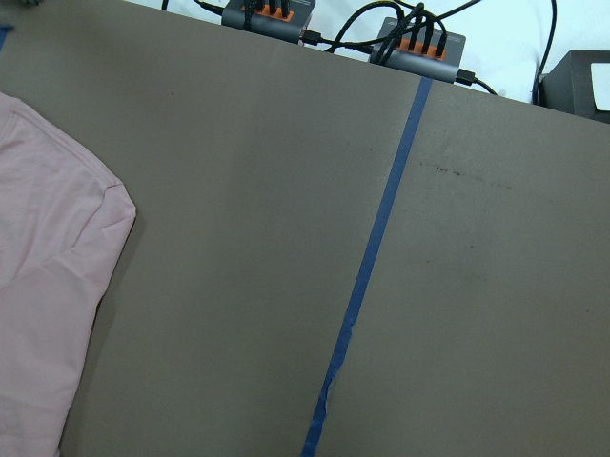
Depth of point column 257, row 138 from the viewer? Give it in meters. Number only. 0.390
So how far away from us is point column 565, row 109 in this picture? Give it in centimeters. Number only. 42.7
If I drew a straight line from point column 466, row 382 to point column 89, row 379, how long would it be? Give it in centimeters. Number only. 30.3
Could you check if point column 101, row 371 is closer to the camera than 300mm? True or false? False.
